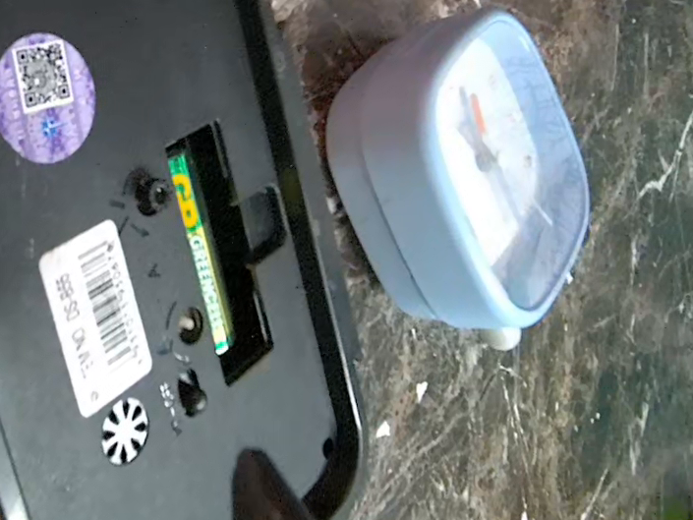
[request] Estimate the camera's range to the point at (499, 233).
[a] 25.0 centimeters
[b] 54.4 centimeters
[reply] a
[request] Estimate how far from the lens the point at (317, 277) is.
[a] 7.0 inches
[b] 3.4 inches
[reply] a
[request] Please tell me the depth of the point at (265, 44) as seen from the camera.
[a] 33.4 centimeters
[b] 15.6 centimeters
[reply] b
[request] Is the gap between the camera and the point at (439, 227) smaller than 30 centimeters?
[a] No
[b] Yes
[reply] b
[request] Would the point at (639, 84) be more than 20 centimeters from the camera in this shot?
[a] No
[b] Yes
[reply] b
